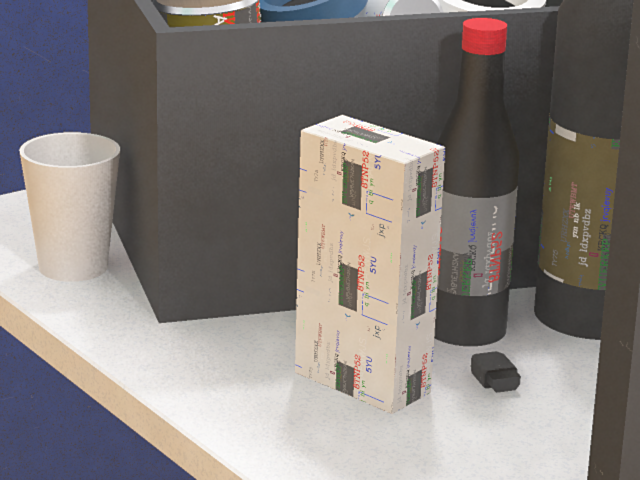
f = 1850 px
the cup seen at column 71, row 202 depth from viewpoint ... 1.4m
estimated depth of the box seen at column 368, row 261 ... 1.2m
the bottle seen at column 477, row 196 depth from viewpoint ... 1.3m
3D dist the bottle seen at column 477, row 196 to the spot at pixel column 129, row 32 ... 0.3m
